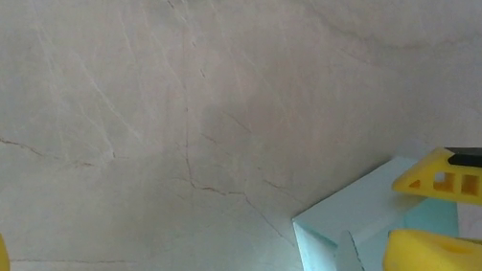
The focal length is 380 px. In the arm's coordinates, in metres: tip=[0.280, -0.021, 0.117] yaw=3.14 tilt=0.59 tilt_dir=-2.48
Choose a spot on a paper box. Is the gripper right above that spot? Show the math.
Paper box: pixel (343, 232)
Where the gripper would land: (96, 162)
Error right in the image: about 0.132 m
Error up in the image: about -0.050 m
Image right, in the arm's axes = (cos(yaw), sin(yaw)) = (cos(3.14), sin(3.14)) = (-1.000, 0.002)
Image up, in the arm's axes = (-sin(yaw), cos(yaw)) = (-0.002, -1.000)
Move = error right * image right + error up * image up = 0.132 * (-1.000, 0.002) + (-0.050) * (-0.002, -1.000) = (-0.132, 0.050) m
New position = tip + move = (0.280, -0.021) + (-0.132, 0.050) = (0.148, 0.029) m
Distance to move = sqrt((-0.132)^2 + 0.050^2) = 0.141 m
Lined up (within 0.02 m)? 0.141 >= 0.02, so no
